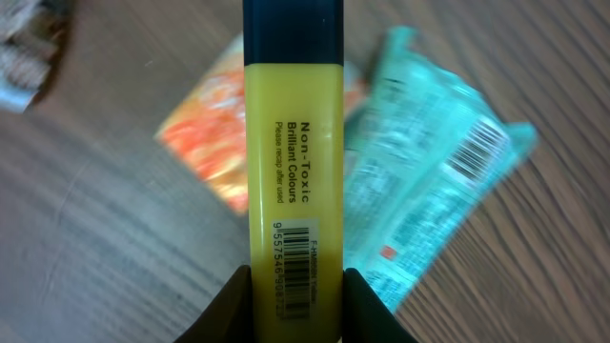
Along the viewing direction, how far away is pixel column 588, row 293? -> 16.4 centimetres.
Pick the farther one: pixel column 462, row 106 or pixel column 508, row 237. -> Pixel column 508, row 237.
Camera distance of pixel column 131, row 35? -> 14.4 centimetres.
